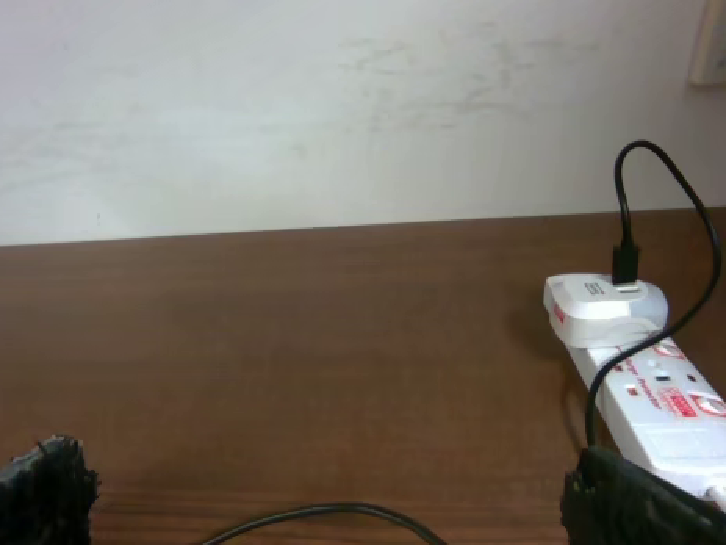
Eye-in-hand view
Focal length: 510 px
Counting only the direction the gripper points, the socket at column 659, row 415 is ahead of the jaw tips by 16.2 centimeters.
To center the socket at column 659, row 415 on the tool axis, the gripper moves 18.7 centimeters right and 12.1 centimeters down.
